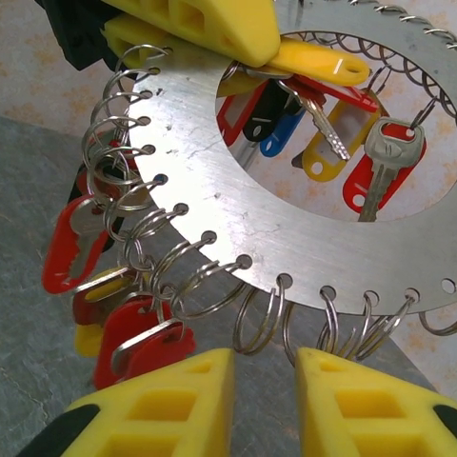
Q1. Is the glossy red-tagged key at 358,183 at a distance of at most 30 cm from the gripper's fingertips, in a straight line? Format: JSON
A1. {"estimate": true}

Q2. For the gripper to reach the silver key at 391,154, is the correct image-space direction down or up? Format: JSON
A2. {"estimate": "up"}

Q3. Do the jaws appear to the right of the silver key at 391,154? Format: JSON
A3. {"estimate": false}

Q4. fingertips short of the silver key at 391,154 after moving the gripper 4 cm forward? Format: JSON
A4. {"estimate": true}

